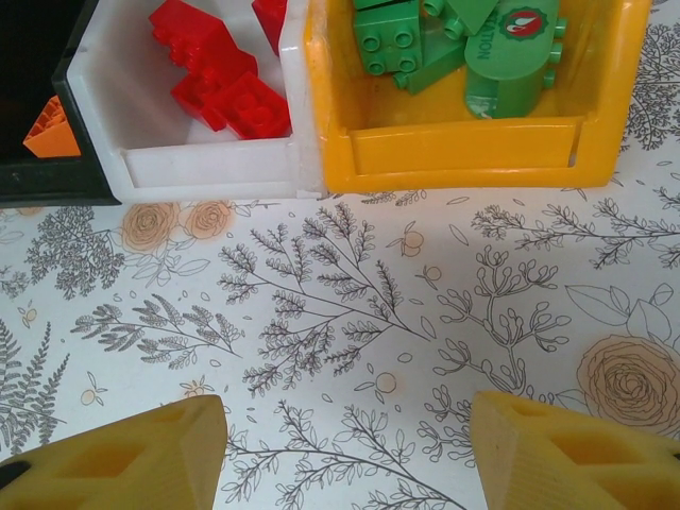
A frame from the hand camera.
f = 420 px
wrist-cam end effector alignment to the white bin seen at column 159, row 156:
9.3 cm to the left; 2.8 cm up.
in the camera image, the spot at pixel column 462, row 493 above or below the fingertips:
Below.
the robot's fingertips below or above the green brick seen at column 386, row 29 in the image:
Below.
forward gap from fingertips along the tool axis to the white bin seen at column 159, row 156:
14.2 cm.
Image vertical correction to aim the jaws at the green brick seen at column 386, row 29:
Up.
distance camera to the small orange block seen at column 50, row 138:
24.5 cm.
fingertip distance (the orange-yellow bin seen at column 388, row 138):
12.0 cm.
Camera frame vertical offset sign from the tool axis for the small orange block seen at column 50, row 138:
Up.
